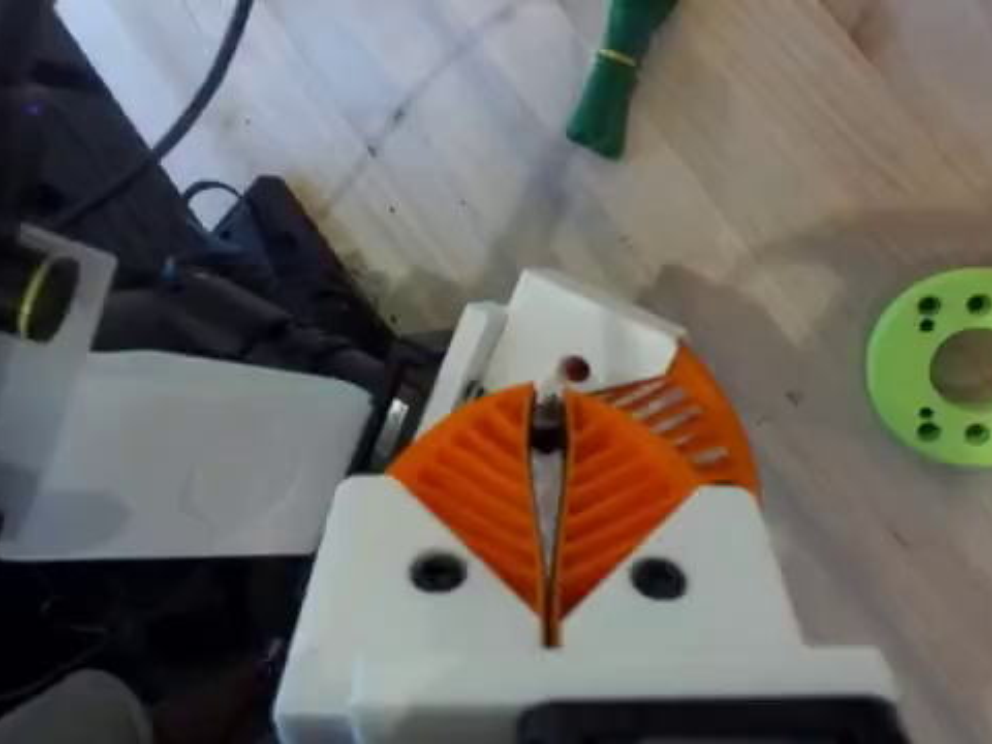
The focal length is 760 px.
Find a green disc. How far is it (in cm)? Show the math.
Location: (986, 432)
Opposite edges: (982, 269), (982, 466)
Size in the image = 466 − 269 = 197 px
Physical size ≈ 8.7 cm
Distance from the camera = focal length × physical size / size in the image = 760 × 8.7 / 197 = 33.6 cm
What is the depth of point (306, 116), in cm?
46.3
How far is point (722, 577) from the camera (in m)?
0.114
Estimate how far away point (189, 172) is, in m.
0.502
